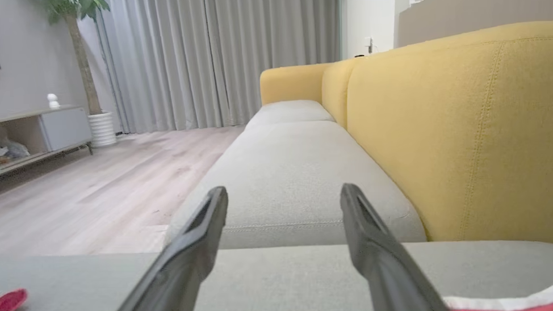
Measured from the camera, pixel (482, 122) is 1.5 feet away.
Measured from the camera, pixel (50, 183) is 6.7 feet away.
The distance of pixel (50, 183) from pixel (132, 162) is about 1.9 feet.
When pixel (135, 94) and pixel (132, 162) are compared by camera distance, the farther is pixel (135, 94).
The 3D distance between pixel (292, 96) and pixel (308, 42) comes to 3.5 feet.
